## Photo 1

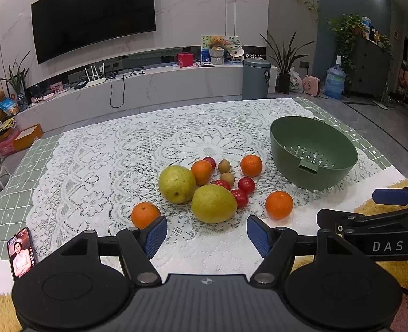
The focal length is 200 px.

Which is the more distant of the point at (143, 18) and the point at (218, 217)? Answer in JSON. {"answer": "point at (143, 18)"}
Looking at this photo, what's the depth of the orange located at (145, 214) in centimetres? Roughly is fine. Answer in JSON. {"answer_cm": 28}
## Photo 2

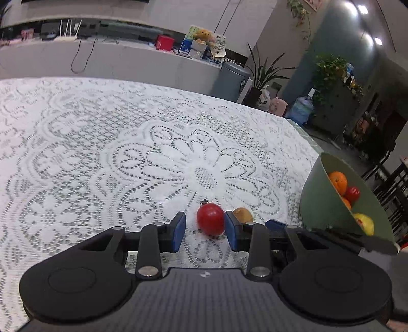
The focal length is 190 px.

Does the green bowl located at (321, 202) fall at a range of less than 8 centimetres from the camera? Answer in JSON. {"answer": false}
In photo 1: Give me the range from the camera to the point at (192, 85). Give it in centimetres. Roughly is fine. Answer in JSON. {"answer_cm": 173}
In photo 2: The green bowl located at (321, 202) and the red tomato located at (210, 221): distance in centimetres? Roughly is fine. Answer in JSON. {"answer_cm": 14}
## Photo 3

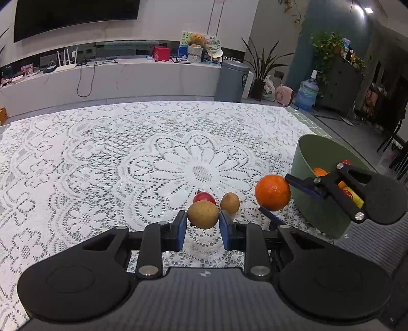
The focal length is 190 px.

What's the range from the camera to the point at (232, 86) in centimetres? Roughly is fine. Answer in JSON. {"answer_cm": 153}
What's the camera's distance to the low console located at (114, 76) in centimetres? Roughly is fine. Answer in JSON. {"answer_cm": 129}
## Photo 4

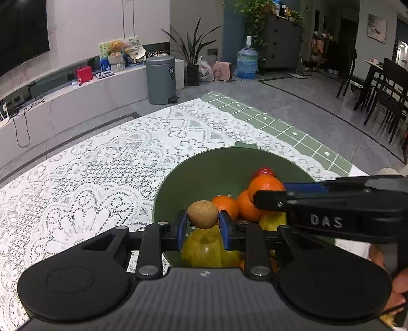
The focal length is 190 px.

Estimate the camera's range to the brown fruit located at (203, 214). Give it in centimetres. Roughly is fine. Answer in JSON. {"answer_cm": 14}
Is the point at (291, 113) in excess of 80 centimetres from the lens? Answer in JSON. {"answer": true}
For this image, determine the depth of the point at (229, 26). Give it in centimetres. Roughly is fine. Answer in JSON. {"answer_cm": 191}
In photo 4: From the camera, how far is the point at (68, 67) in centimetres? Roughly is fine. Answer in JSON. {"answer_cm": 117}
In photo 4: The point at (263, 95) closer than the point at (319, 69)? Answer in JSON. {"answer": true}
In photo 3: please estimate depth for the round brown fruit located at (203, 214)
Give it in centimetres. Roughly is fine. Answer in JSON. {"answer_cm": 14}
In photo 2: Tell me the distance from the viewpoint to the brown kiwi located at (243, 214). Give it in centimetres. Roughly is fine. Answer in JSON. {"answer_cm": 18}
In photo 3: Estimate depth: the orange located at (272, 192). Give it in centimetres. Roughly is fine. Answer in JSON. {"answer_cm": 20}
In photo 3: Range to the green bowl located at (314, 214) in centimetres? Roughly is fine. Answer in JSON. {"answer_cm": 22}
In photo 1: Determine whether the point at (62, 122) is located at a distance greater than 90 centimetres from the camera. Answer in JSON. {"answer": true}
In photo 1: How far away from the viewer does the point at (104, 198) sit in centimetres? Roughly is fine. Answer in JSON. {"answer_cm": 35}
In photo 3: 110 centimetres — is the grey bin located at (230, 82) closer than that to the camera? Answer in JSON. {"answer": false}
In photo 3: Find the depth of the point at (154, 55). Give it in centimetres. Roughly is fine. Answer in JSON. {"answer_cm": 144}
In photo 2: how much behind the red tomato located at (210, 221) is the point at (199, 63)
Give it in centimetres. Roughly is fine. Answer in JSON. {"answer_cm": 129}
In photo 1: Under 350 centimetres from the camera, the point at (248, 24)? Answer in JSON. {"answer": true}
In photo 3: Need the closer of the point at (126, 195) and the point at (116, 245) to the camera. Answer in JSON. {"answer": "point at (116, 245)"}
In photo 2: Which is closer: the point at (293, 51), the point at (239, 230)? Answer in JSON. {"answer": "point at (239, 230)"}
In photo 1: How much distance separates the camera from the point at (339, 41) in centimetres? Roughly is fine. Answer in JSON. {"answer_cm": 182}
